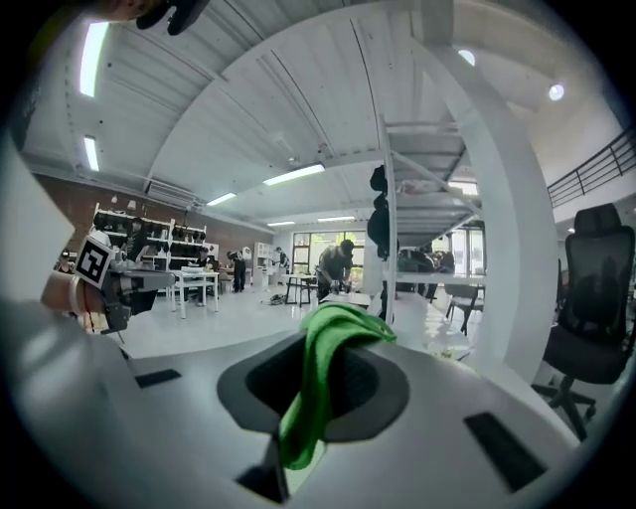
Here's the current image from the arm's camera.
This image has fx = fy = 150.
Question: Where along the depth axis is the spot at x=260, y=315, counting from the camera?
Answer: 2.73 m.

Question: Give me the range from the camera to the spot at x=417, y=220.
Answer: 1.04 m.

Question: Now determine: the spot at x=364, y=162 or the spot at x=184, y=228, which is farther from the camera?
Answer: The spot at x=184, y=228.

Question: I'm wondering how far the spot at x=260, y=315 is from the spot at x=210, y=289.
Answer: 1.93 m.

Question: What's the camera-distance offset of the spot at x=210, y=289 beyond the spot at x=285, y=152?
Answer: 1.22 m.

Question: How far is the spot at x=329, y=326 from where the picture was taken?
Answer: 0.09 m.

